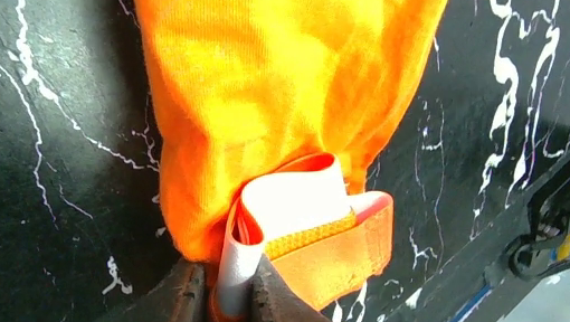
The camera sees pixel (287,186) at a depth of 5.5 in.
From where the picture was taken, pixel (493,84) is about 10.2 in away.
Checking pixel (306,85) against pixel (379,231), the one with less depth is pixel (306,85).
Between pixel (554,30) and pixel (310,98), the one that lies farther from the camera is pixel (554,30).
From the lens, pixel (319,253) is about 6.0 in away.
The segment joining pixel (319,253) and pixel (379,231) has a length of 1.1 in.
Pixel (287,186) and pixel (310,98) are 1.0 in apart.
